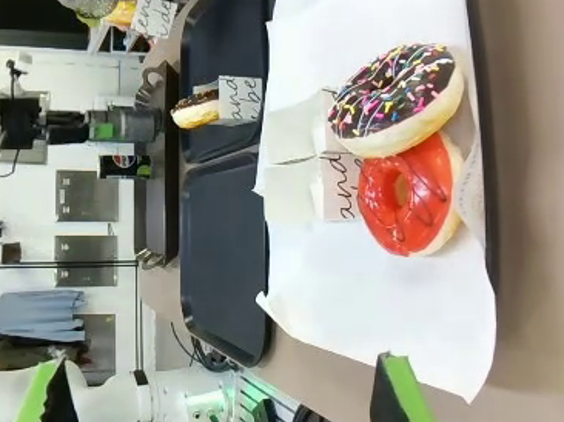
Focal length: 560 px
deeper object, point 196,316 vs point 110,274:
point 110,274
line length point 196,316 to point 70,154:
11.7ft
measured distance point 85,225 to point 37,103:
11.6ft
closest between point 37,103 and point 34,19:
point 37,103
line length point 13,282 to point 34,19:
6.9ft
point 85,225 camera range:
13.5ft
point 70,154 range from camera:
13.3ft
